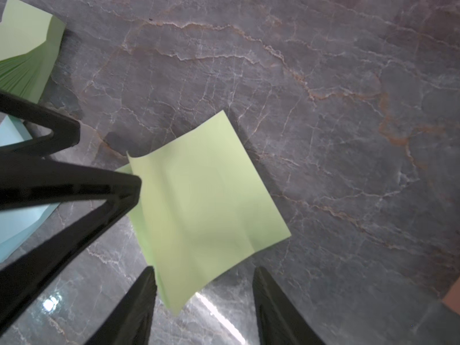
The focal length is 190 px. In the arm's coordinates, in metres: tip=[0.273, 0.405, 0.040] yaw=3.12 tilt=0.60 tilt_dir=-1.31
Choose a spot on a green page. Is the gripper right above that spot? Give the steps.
Green page: pixel (206, 217)
Spot straight below the gripper: (212, 258)
Gap right in the image ~ -0.004 m
Gap up in the image ~ 0.024 m
Image right, in the arm's axes = (cos(yaw), sin(yaw)) = (cos(3.12), sin(3.12)) = (-1.000, 0.022)
Image up, in the arm's axes = (-sin(yaw), cos(yaw)) = (-0.022, -1.000)
Move = gap right * image right + gap up * image up = -0.004 * (-1.000, 0.022) + 0.024 * (-0.022, -1.000) = (0.003, -0.024) m
Target = tip + move = (0.273, 0.405) + (0.003, -0.024) = (0.276, 0.381) m
Length of the move = sqrt(0.003**2 + (-0.024)**2) = 0.024 m
Lined up (within 0.02 m)? 0.024 >= 0.02, so no
